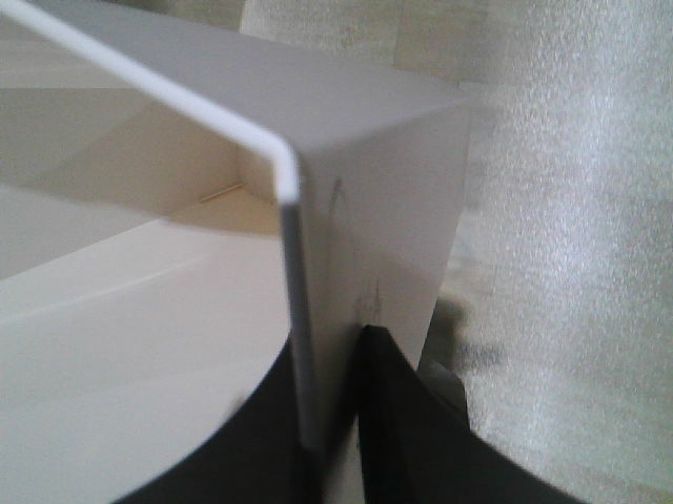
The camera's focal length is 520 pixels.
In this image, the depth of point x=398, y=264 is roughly 155 mm.
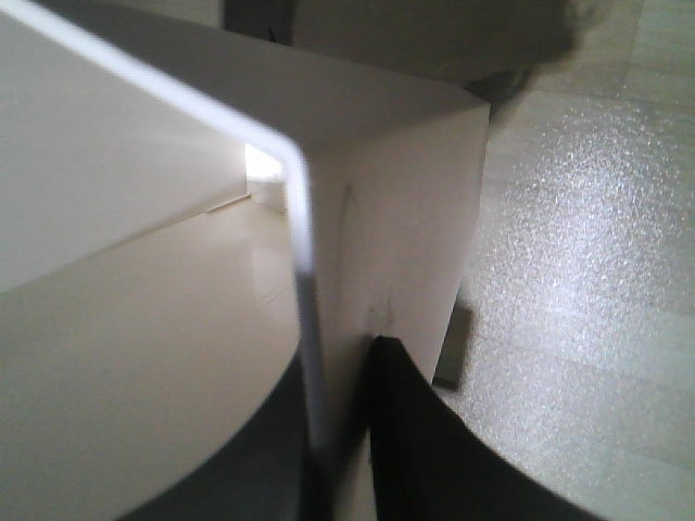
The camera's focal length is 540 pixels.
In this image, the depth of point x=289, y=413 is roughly 85 mm.
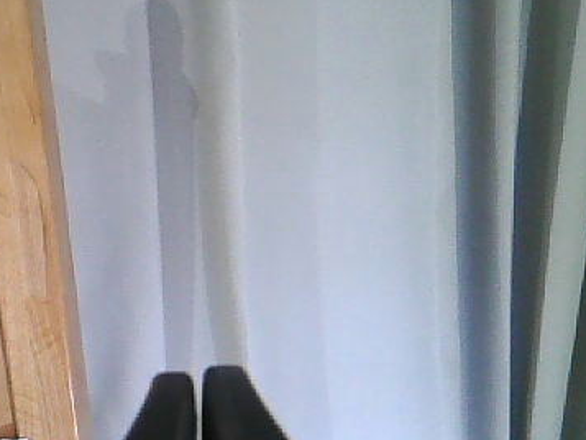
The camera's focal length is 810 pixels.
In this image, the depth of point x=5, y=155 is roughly 693 mm.
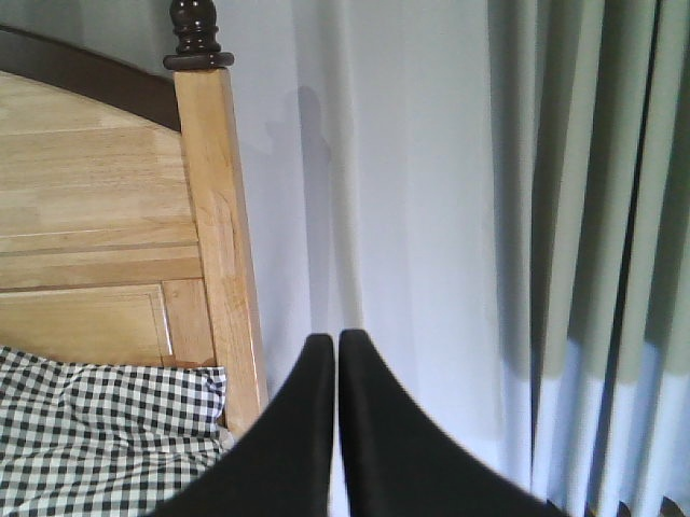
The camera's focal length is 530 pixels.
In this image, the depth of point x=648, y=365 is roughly 1076 mm.
